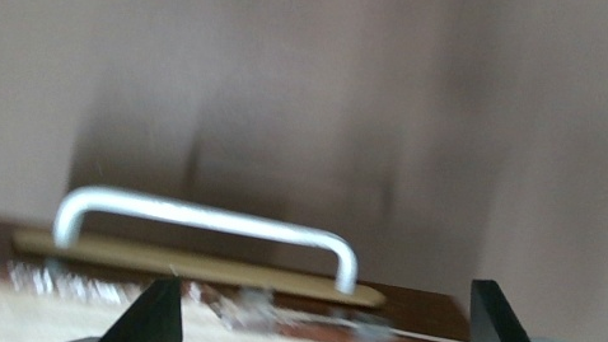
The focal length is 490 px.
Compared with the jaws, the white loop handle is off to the left.
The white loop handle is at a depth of 33.6 centimeters.
